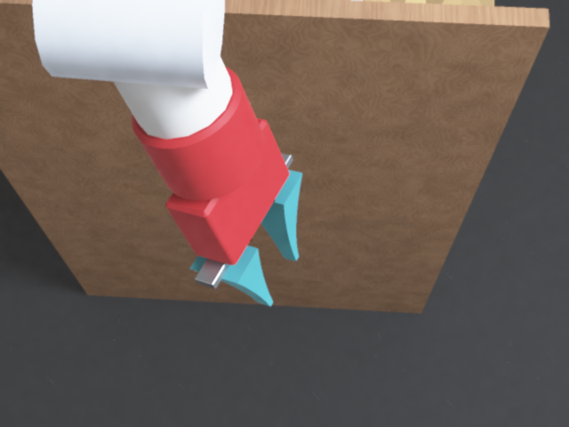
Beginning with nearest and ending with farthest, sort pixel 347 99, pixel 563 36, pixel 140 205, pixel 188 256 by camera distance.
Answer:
pixel 347 99 < pixel 140 205 < pixel 188 256 < pixel 563 36

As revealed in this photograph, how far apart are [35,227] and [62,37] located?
133.6 centimetres

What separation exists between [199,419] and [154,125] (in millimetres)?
1152

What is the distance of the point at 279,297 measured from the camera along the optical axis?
1.615 meters

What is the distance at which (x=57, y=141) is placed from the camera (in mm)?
1093

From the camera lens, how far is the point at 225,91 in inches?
20.16

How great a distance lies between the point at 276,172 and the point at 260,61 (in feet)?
1.061

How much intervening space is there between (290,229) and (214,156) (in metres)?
0.145

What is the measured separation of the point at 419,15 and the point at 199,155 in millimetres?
383

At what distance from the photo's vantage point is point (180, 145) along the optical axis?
509 mm

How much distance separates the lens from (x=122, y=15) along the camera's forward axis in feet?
1.440

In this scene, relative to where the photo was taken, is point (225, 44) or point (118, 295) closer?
point (225, 44)

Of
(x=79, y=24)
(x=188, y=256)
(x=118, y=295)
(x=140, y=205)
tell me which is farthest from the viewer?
(x=118, y=295)

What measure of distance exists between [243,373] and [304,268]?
27.0cm

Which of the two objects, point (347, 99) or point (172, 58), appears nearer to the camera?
point (172, 58)

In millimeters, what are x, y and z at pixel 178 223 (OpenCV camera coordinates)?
(-67, 6, 571)

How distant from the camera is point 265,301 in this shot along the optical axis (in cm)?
64.9

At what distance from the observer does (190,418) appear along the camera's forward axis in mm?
1581

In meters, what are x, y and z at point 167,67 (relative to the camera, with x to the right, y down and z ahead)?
(-0.059, -0.074, 0.455)

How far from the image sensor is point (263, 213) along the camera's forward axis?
60.0cm

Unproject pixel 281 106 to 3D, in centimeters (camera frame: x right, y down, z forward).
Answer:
(-0.3, -11.7, 98.0)

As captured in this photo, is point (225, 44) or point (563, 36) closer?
point (225, 44)

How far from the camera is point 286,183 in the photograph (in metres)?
0.626
